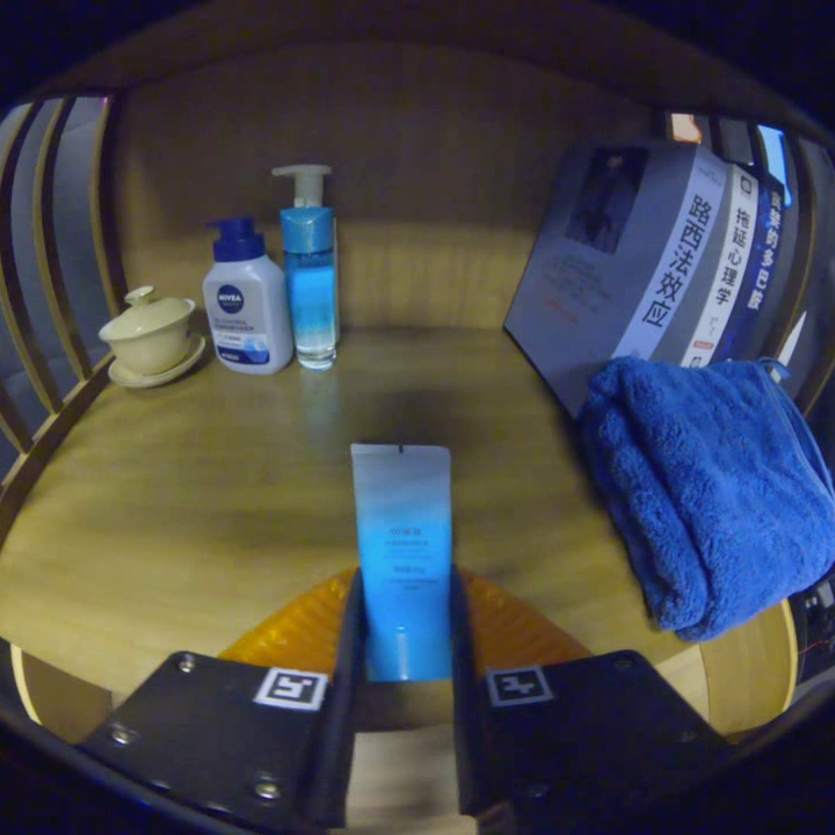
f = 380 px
Which is farther from the spot the photo was taken from, the wooden countertop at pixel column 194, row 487 or the blue-and-white cosmetic tube?
=> The wooden countertop, it's more distant.
How wide does the hand have to open to take the blue-and-white cosmetic tube? (in inches)
=> 1.4 in, roughly.
Work out how far the saucer is from the camera's viewpoint. (in inches)
=> Roughly 9.9 in from the viewpoint.
How far apart, point to point, are the saucer at pixel column 159, row 376 and the white pump bottle at pixel column 247, row 303? (in inches)
=> Looks like 4.0 in.
Can you tell how far the folded blue towel is from the camera? (in inches)
=> Approximately 5.0 in.
Could you estimate how far the blue pump bottle at pixel column 307, row 273 is from the camera? (in inches)
=> Looks like 9.5 in.
